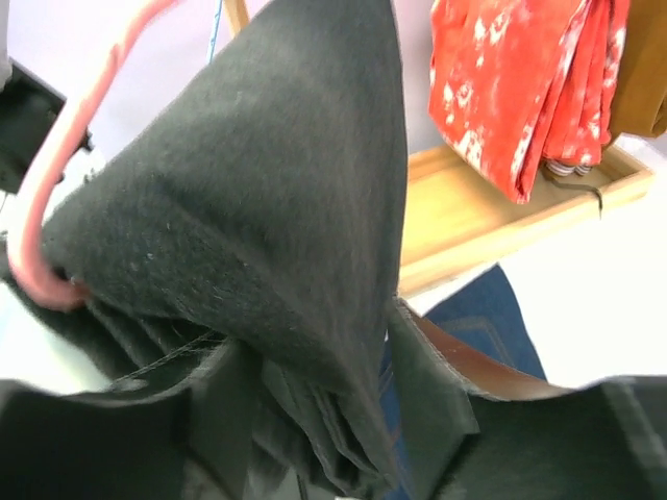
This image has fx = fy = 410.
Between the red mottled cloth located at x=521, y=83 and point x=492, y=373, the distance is forty-eight centimetres.
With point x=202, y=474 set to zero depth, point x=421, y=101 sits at seventy centimetres.
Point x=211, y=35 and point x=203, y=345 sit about sixty-two centimetres from each other.
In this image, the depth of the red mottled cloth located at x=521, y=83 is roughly forty-seven centimetres.
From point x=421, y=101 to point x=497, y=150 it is twenty-seven centimetres.
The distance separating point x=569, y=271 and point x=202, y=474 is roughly sixty-four centimetres.
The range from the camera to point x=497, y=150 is fifty-five centimetres.
